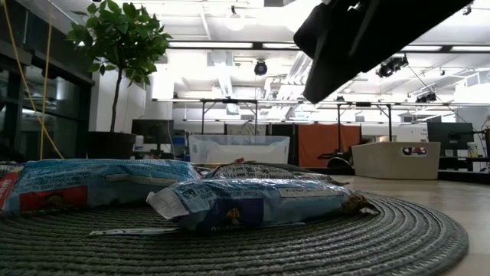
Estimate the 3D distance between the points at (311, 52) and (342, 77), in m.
0.083
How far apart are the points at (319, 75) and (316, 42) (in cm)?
9.8
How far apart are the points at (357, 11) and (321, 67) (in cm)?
6.0
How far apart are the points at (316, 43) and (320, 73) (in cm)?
9.5
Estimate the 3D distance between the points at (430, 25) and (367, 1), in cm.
7.8
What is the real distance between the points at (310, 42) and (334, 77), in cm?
9.3
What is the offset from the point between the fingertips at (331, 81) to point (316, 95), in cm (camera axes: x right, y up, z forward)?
-0.2, -0.4, 2.0
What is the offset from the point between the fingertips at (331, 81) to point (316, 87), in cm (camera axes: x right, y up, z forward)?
-0.2, 0.1, 2.1
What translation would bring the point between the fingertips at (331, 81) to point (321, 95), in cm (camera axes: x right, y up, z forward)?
0.1, -0.4, 2.1
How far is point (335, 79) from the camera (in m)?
0.166
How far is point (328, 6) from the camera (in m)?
0.181
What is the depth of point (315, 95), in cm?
16.0
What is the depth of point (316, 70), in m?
0.163
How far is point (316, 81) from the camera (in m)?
0.162
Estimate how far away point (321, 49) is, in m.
0.172
